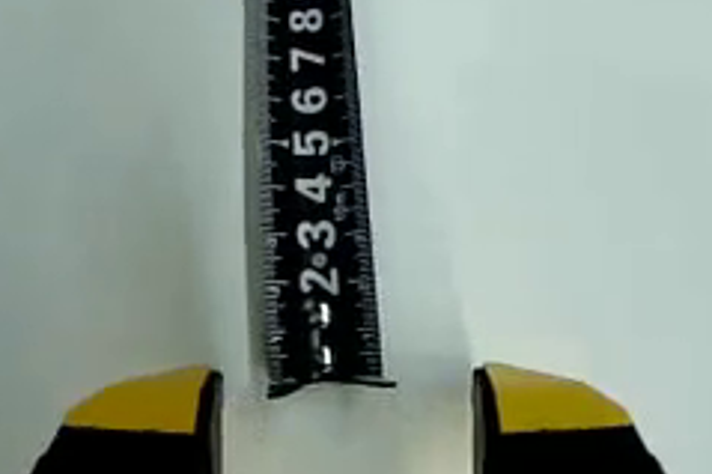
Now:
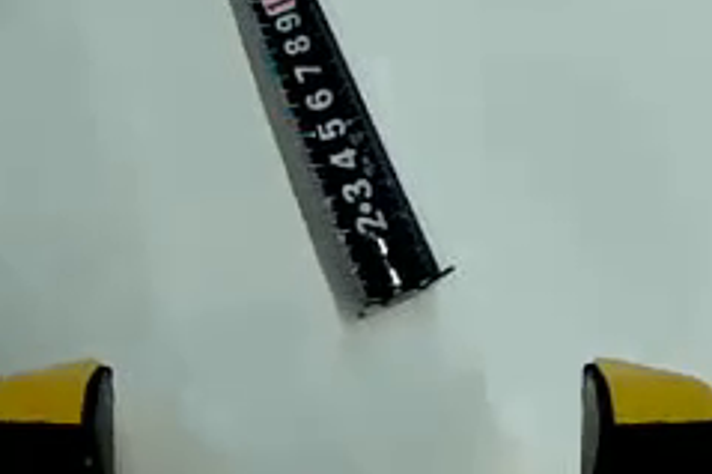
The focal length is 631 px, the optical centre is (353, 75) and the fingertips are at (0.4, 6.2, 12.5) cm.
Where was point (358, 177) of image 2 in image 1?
[324, 217]
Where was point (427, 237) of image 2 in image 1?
[381, 317]
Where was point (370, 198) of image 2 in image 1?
[330, 249]
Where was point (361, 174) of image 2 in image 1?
[329, 214]
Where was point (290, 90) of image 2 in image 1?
[276, 78]
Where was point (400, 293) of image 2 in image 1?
[324, 381]
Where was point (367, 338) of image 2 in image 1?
[275, 412]
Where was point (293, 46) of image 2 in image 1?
[300, 19]
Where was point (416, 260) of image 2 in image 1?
[358, 347]
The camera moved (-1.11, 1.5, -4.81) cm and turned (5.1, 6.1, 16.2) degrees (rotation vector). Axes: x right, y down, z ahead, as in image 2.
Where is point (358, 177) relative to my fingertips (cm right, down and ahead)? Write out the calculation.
Same point in image 1: (324, 217)
Lens distortion: small
Corrected for the turn = (324, 217) rotated by (-5.1, -6.1, -16.2) degrees = (306, 290)
Parallax in y = 290 − 177 = 113 px
Pixels from centre = 290 − 75 = 215 px
Depth = (focal length × move down − pixels from centre × move ahead) ÷ parallax = (631 × 1.5 − 215 × (-4.81)) ÷ 113 = (946.5 − (-1034.15)) ÷ 113 = 1980.65 ÷ 113 = 17.5 cm
Right of the camera = (x − centre x) × depth ÷ focal length = (358 − 353) × 17.5 ÷ 631 = 0.1 cm
Down from the camera = (y − centre y) × depth ÷ focal length = (177 − 75) × 17.5 ÷ 631 = 2.8 cm
Offset = (right, down, depth) − fingertips = (0.1, 2.8, 17.5) − (0.4, 6.2, 12.5) = (-0.3, -3.4, 5.0) cm
Between the fingers? no
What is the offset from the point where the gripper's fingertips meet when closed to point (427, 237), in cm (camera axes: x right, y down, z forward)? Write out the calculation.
Same point in image 1: (381, 317)
Lens distortion: small
Corrected for the turn = (381, 317) rotated by (-5.1, -6.1, -16.2) degrees = (391, 373)
Parallax in y = 373 − 237 = 136 px
Pixels from centre = 373 − 75 = 298 px
Depth = (focal length × move down − pixels from centre × move ahead) ÷ parallax = (631 × 1.5 − 298 × (-4.81)) ÷ 136 = (946.5 − (-1433.38)) ÷ 136 = 2379.88 ÷ 136 = 17.5 cm
Right of the camera = (x − centre x) × depth ÷ focal length = (427 − 353) × 17.5 ÷ 631 = 2.1 cm
Down from the camera = (y − centre y) × depth ÷ focal length = (237 − 75) × 17.5 ÷ 631 = 4.5 cm
Offset = (right, down, depth) − fingertips = (2.1, 4.5, 17.5) − (0.4, 6.2, 12.5) = (1.7, -1.7, 5.0) cm
Between the fingers? no
